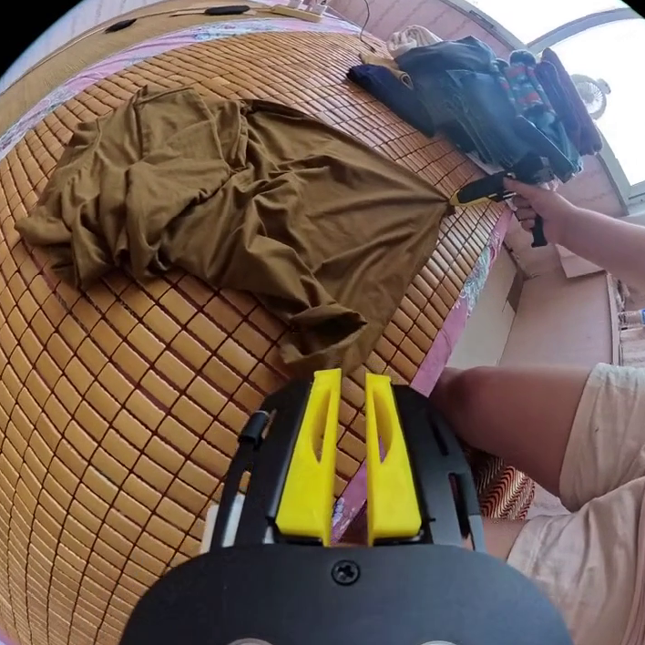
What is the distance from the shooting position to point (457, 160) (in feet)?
1.640

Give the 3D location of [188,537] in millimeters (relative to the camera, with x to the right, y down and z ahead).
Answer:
(-136, 189, 167)

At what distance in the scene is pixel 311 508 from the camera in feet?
0.187

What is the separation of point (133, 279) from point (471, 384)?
1.519 feet

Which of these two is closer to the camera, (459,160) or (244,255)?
(244,255)

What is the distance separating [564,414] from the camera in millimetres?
190

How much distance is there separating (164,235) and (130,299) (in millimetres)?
69

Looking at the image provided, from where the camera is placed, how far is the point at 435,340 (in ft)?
1.062

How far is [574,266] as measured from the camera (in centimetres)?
98.6

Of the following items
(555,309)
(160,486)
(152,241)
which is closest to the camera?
(160,486)

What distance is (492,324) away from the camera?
46.46 inches

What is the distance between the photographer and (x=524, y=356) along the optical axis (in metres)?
1.042

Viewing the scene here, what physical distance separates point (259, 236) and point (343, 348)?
0.147 metres

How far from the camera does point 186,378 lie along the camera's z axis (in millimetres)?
213

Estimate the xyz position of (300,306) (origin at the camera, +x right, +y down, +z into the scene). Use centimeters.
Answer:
(-2.3, -1.6, 26.0)

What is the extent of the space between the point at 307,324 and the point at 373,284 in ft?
0.340

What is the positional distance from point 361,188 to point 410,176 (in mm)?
129

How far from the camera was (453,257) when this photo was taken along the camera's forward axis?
0.384 meters

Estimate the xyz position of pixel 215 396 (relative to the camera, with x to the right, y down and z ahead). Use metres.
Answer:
(-0.099, 0.064, 0.217)

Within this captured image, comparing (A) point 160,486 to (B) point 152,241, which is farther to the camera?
(B) point 152,241

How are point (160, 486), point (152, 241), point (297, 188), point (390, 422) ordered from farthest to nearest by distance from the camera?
point (297, 188), point (152, 241), point (160, 486), point (390, 422)

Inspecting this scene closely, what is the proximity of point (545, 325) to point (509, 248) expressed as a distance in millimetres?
659

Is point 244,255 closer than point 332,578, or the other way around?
point 332,578
